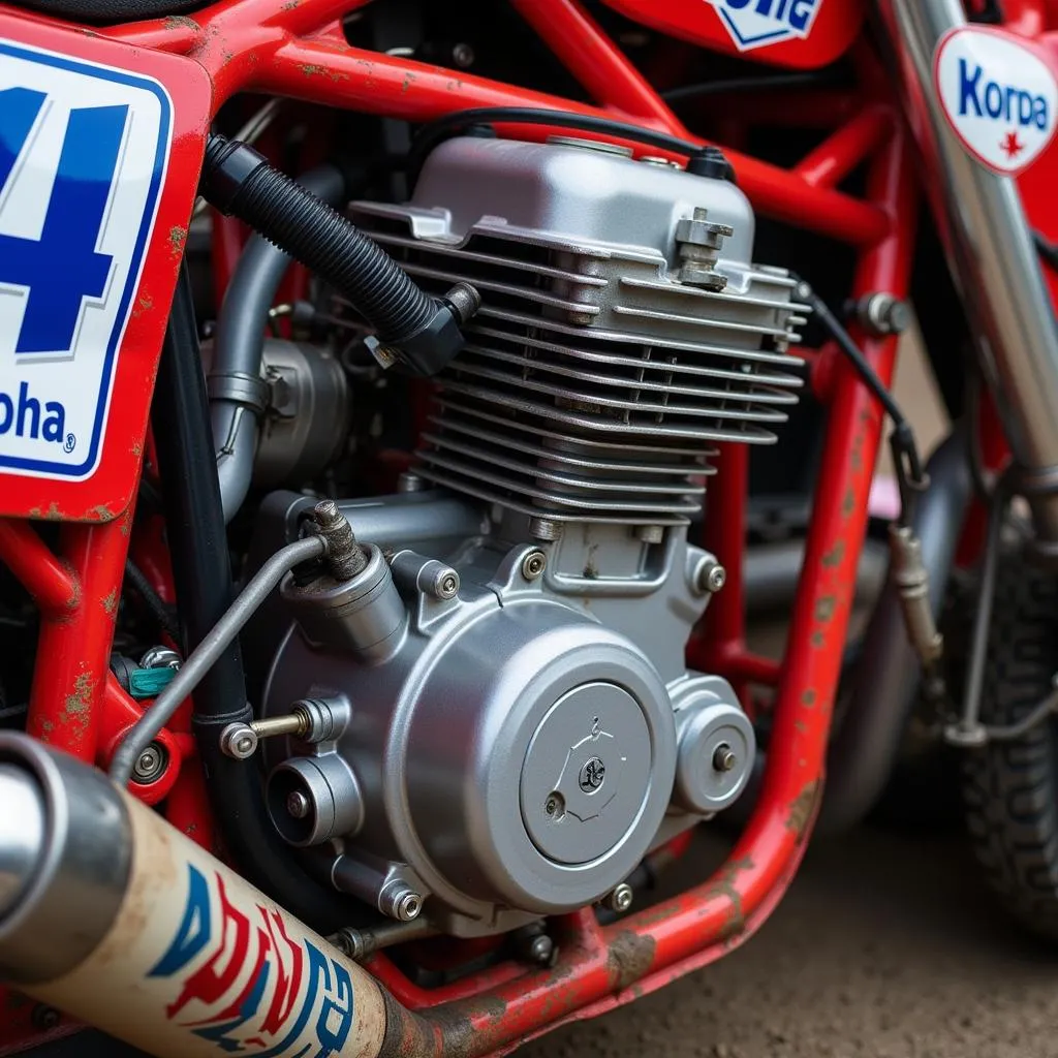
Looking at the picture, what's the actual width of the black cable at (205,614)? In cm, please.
approx. 2.5 cm
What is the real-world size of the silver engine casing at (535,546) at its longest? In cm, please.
approx. 42.3 cm
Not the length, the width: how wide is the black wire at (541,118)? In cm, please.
approx. 0.8 cm
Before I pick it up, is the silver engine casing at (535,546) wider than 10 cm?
yes
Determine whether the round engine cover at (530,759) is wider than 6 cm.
yes
